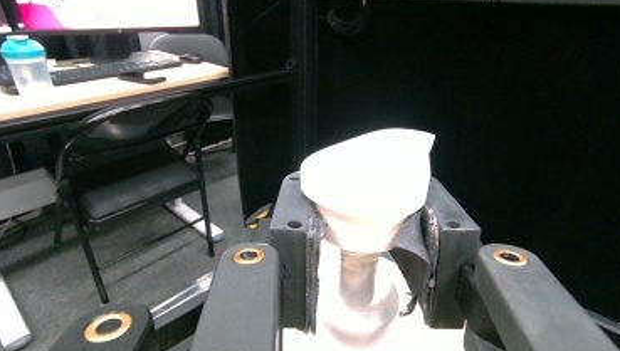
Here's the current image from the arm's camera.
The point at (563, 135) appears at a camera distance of 0.958 m.
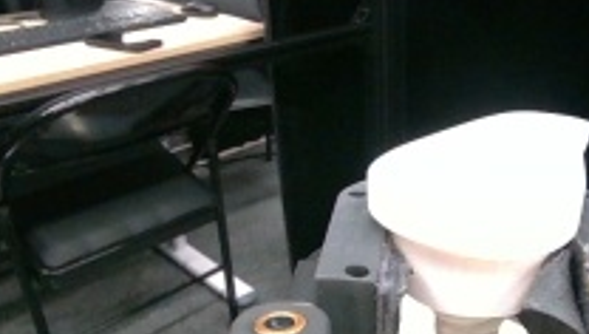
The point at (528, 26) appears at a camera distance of 1.228 m.
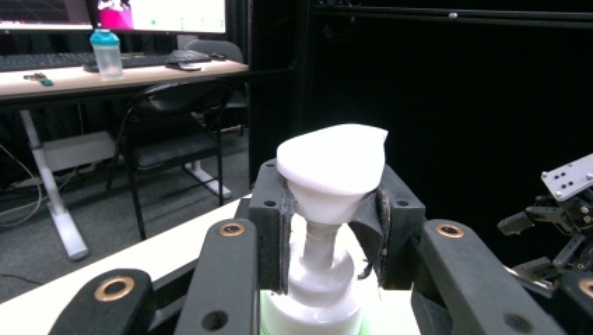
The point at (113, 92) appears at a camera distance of 1.003 m.
